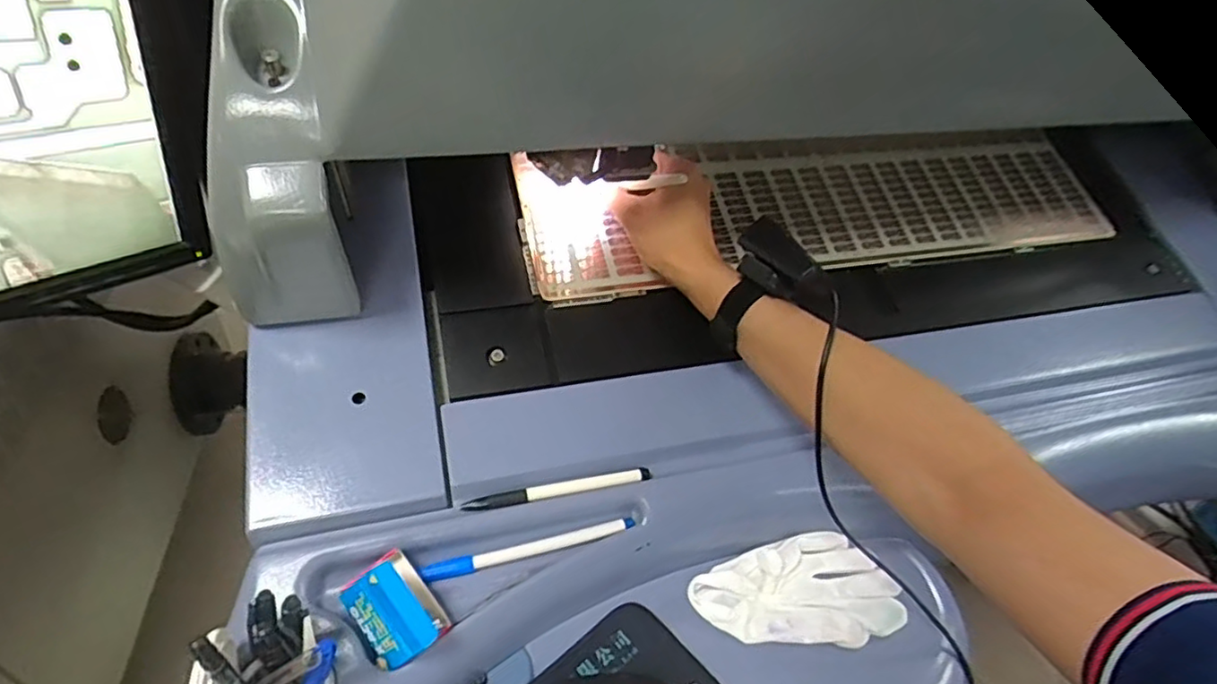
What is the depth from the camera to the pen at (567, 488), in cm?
45.0
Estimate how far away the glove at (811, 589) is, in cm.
46.7
